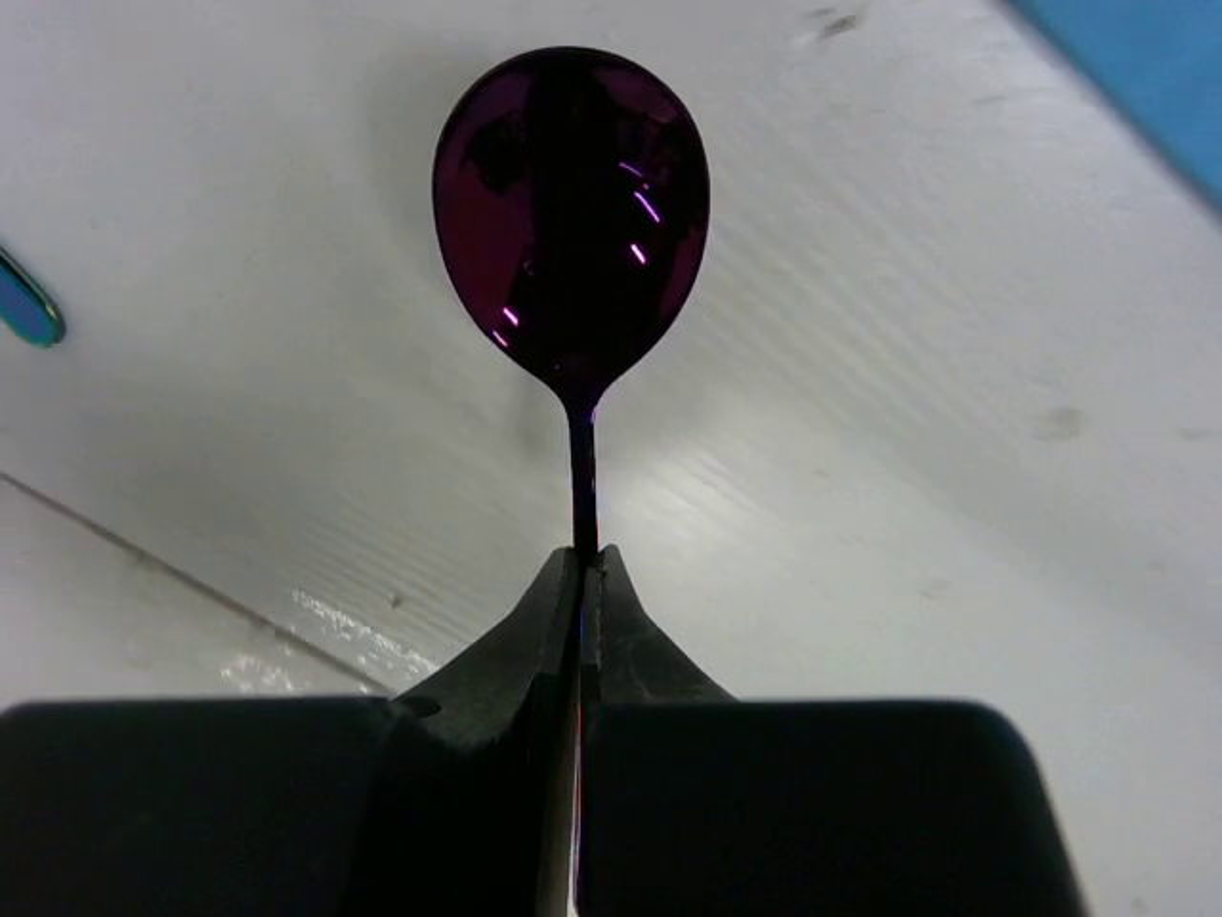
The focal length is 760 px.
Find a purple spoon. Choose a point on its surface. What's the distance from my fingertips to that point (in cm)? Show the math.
Where the fingertips would meet: at (588, 561), depth ~ 14.9 cm
Purple spoon: at (571, 199), depth ~ 11.5 cm
Forward = object depth - fingertip depth = 11.5 - 14.9 = -3.4 cm
Right of the fingertips ~ -0.1 cm
Down from the fingertips ~ -5.9 cm
Total distance = sqrt(forward**2 + right**2 + down**2) = sqrt((-3.4)**2 + (-0.1)**2 + (-5.9)**2) = 6.8 cm
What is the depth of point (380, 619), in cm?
19.1
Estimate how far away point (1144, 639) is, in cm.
18.1
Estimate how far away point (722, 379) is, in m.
0.152
